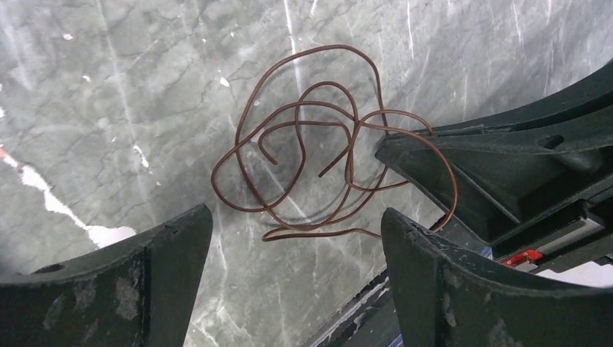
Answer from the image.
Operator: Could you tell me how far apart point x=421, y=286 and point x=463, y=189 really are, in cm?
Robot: Around 9.5cm.
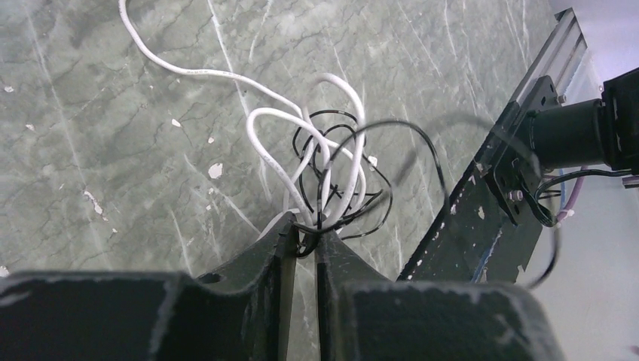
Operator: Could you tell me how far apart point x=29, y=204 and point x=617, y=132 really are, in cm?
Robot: Around 38.8cm.
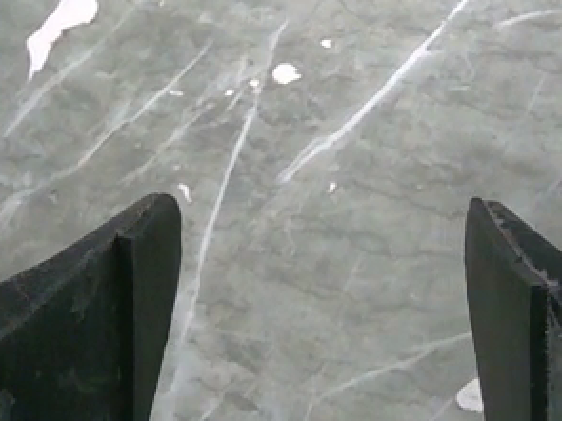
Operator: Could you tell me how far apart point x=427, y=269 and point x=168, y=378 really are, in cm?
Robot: Around 8.2cm.
